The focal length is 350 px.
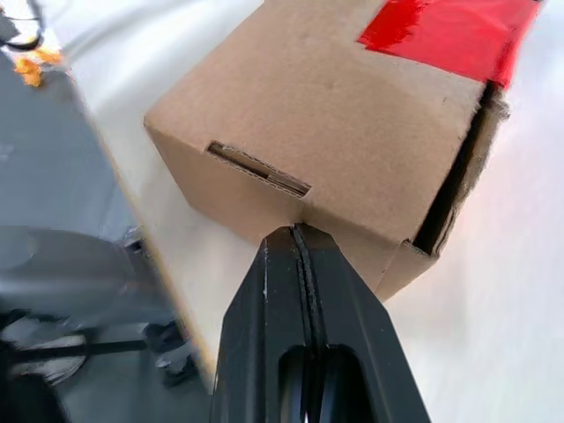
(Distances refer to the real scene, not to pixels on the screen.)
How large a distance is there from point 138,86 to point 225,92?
144mm

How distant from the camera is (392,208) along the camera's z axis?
0.08 meters

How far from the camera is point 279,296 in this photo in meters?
0.06

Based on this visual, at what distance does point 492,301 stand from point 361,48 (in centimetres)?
10.2

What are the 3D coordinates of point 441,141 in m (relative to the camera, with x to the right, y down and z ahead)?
(0.044, -0.017, 0.091)

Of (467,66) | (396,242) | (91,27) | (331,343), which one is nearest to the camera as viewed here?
(331,343)

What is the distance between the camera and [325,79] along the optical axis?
4.12 inches

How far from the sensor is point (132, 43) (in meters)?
0.25

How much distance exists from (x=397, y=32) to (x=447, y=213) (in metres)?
0.07

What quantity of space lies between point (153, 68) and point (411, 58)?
7.05 inches

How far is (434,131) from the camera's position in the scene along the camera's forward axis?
0.09 m

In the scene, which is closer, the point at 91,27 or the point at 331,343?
the point at 331,343

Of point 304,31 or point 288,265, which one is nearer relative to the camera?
point 288,265

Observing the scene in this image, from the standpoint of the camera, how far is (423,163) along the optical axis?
0.289 ft

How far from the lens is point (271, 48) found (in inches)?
4.51

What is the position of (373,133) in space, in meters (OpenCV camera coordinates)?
(0.026, -0.020, 0.093)

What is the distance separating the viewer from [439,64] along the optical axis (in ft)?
0.35

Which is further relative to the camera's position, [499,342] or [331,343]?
[499,342]

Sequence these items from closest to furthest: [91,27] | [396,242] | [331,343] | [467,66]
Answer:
[331,343] → [396,242] → [467,66] → [91,27]

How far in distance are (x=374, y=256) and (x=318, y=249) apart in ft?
0.07

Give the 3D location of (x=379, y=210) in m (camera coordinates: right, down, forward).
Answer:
(0.024, 0.000, 0.082)

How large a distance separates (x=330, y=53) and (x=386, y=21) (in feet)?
0.08

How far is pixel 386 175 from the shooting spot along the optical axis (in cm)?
8.7
